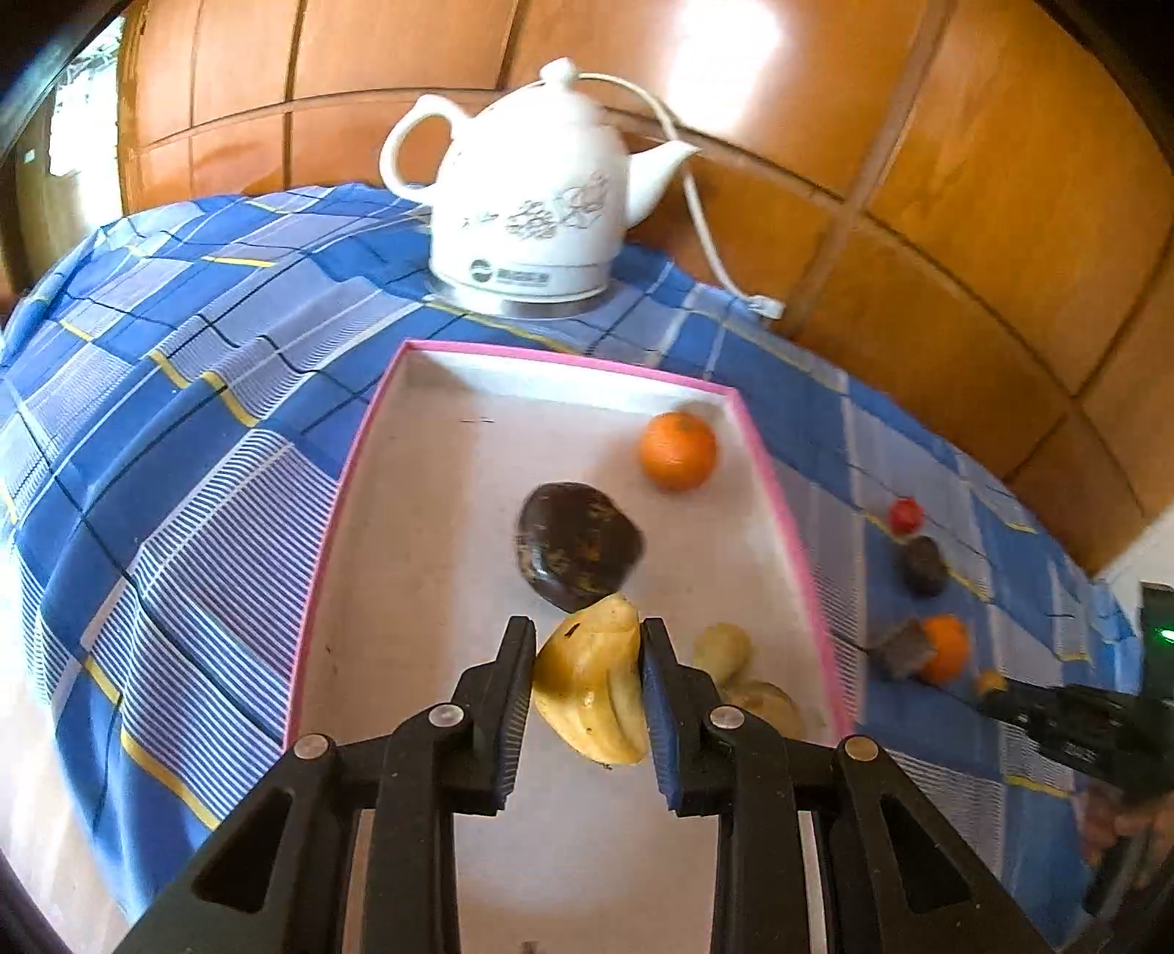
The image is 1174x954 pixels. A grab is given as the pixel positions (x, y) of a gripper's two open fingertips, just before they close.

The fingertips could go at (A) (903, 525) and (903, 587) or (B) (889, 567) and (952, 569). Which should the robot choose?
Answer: B

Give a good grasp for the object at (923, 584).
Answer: [[900, 531], [946, 607]]

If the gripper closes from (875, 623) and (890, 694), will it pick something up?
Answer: Yes

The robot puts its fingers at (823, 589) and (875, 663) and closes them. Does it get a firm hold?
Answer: No

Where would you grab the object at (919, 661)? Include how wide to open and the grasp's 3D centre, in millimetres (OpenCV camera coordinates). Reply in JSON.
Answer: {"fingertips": [[867, 610], [911, 702]], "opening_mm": 59, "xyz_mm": [163, 77, 191]}

